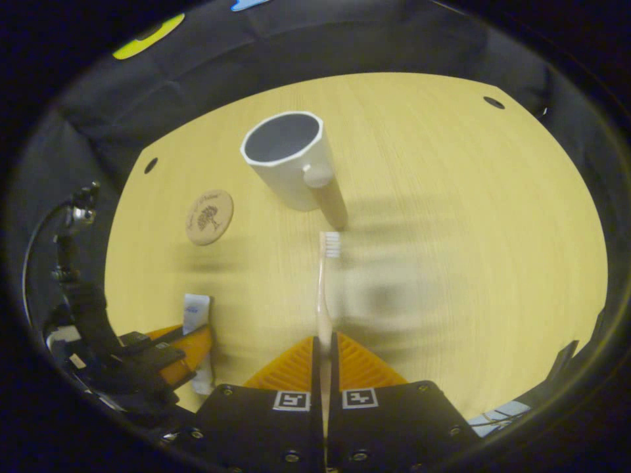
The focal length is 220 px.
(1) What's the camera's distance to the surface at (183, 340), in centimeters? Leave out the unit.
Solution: 17.0
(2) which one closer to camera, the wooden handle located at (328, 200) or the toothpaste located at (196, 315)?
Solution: wooden handle
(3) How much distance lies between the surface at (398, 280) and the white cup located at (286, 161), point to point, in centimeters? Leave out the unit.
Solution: 16.7
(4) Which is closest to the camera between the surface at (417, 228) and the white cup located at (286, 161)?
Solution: white cup located at (286, 161)
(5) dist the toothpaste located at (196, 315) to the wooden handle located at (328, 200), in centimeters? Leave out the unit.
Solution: 22.7
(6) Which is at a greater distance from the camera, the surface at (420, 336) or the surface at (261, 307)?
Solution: surface at (261, 307)
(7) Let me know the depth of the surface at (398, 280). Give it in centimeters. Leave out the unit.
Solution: 20.0
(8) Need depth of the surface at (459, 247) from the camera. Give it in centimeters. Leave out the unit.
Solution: 19.2
